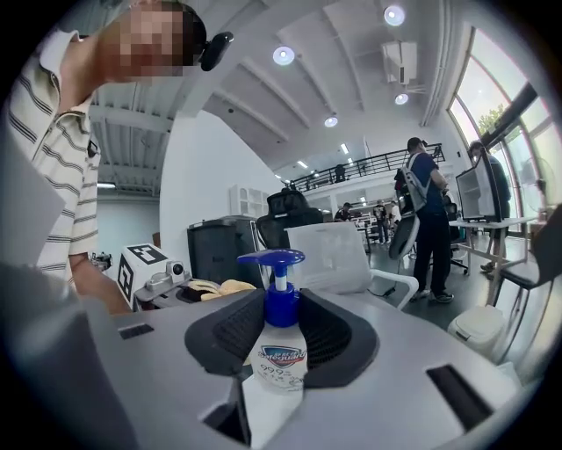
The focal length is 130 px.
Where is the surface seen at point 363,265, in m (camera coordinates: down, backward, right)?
(0.243, -0.683, 0.480)

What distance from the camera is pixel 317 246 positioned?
0.753m

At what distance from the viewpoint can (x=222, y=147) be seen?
98.02 inches

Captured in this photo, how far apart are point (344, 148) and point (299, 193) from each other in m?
6.068

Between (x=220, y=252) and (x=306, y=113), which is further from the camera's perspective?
(x=306, y=113)

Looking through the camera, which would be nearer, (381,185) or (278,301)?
(278,301)

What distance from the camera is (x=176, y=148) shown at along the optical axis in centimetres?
105.3

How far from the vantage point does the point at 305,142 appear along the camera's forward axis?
559.4 cm

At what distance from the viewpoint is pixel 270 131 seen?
5338mm

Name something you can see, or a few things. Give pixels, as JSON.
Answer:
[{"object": "soap dispenser", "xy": [279, 346]}]

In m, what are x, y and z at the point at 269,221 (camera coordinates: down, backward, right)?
(-0.022, -0.969, -0.091)

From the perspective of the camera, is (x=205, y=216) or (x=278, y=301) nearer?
(x=278, y=301)

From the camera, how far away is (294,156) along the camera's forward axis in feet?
20.046

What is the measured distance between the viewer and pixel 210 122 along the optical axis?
7.327 feet

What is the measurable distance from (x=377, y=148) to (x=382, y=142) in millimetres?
315

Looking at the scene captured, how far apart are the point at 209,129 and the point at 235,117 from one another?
128.46 inches

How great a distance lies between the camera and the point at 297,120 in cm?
504.2

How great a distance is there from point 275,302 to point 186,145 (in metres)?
1.732
